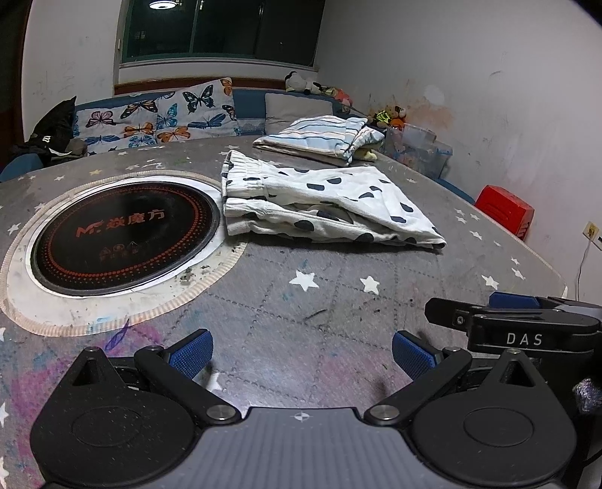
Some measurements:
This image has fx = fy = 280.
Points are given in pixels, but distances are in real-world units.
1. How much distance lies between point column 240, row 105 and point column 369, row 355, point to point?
About 81.8in.
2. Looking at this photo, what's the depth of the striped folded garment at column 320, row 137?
About 20.5in.
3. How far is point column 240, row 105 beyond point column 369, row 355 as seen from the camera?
About 62.9in.
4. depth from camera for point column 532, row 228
About 48.8in.
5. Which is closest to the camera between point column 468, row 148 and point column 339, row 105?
Point column 468, row 148.
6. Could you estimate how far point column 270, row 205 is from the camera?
About 10.0in.
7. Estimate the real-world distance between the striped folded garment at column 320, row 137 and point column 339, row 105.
About 78.9in.
